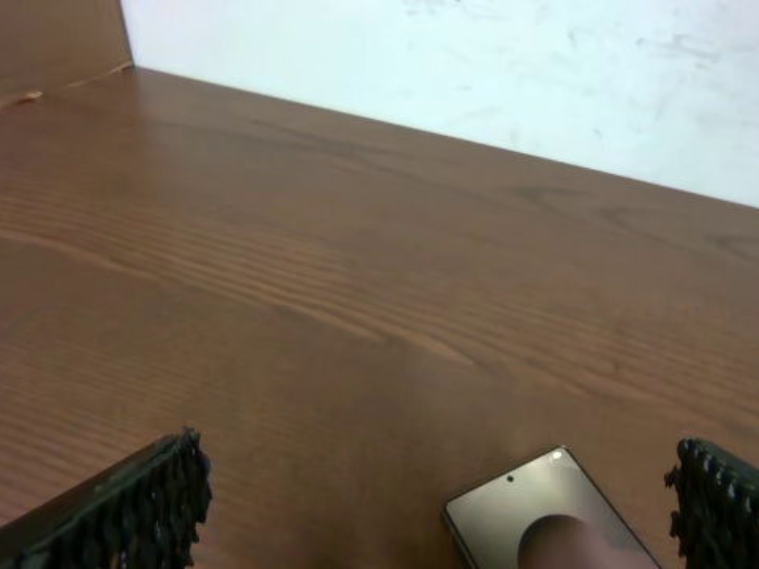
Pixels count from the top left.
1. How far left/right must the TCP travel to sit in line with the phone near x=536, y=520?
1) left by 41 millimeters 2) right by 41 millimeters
2
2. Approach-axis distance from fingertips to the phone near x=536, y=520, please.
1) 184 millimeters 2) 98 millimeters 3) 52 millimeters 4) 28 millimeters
2
